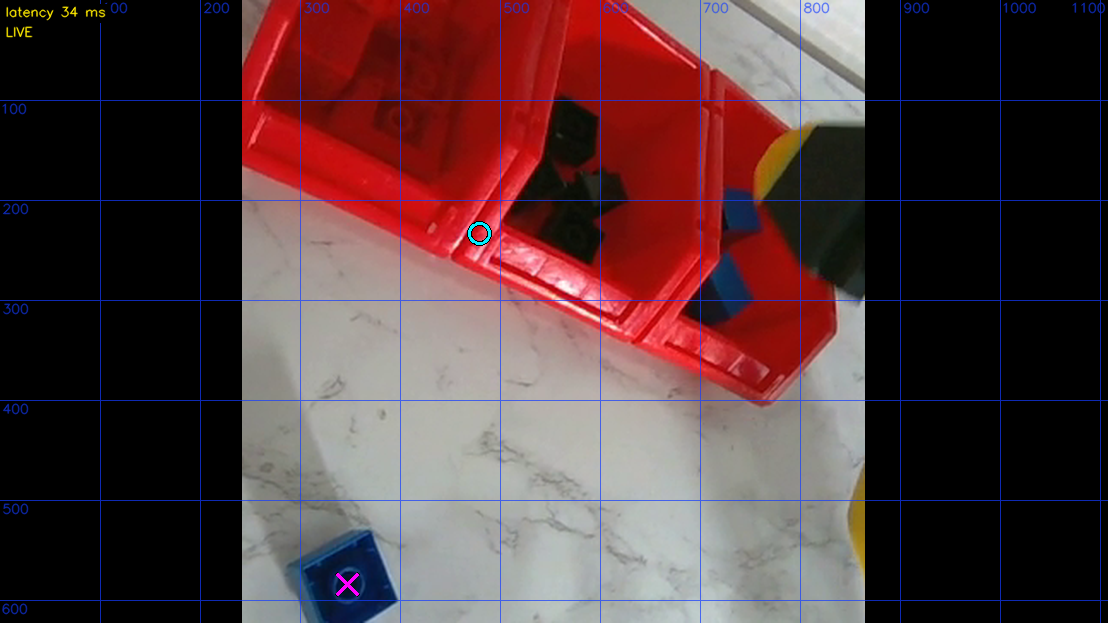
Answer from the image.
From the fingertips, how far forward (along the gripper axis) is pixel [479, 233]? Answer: Approximately 22.4 cm.
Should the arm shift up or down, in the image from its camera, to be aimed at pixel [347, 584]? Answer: The answer is down.
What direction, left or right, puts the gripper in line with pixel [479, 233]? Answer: It's left for pixel [479, 233].
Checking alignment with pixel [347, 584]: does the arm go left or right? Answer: It's left for pixel [347, 584].
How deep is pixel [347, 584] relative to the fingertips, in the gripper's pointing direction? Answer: Looks like 10.3 cm.
